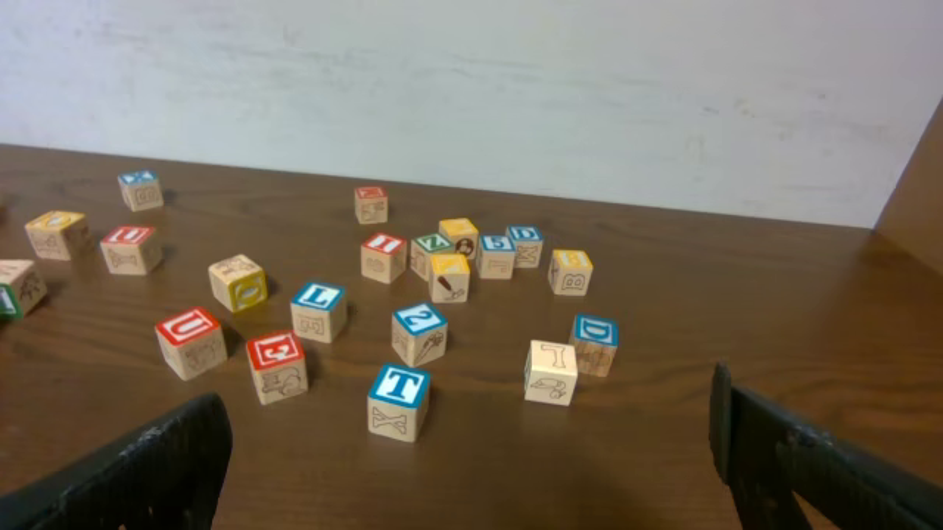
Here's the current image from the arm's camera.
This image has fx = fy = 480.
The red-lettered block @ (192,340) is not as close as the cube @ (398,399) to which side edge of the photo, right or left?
right
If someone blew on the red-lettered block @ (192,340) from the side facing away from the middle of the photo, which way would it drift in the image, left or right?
right
